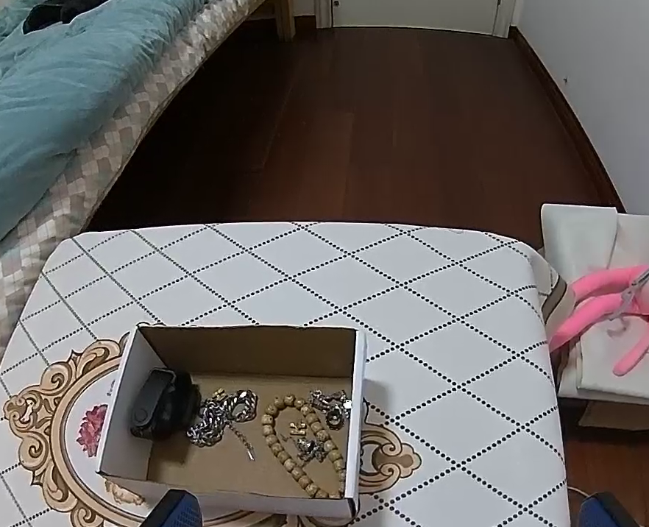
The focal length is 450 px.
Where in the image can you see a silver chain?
(221, 419)

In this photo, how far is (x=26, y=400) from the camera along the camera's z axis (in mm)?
371

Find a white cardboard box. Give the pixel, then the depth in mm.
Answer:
[238,500], 256 mm

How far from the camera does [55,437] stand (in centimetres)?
34.3

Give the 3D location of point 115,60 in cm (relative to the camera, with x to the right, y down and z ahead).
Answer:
(-35.4, -35.6, 65.6)

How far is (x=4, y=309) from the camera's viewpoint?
1.519ft

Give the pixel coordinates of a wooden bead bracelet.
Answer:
(299,447)

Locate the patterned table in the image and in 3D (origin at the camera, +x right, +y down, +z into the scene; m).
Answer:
[452,380], at (0.103, 0.093, 0.346)

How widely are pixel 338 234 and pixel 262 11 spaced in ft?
6.38

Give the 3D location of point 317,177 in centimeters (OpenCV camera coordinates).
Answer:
(-2.3, -23.9, 123.7)

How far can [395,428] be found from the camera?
32.4cm

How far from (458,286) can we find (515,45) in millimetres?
2008

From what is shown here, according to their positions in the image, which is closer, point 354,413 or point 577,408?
point 354,413

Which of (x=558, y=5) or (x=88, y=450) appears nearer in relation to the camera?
(x=88, y=450)

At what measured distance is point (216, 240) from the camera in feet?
1.56

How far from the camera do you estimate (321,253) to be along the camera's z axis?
44.8 cm

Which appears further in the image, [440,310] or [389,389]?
[440,310]

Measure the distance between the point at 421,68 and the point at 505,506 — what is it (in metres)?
1.72

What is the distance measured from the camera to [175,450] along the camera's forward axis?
32.6 cm

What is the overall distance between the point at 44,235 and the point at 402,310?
18.94 inches

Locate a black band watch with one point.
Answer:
(155, 408)

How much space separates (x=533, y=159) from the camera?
1256mm
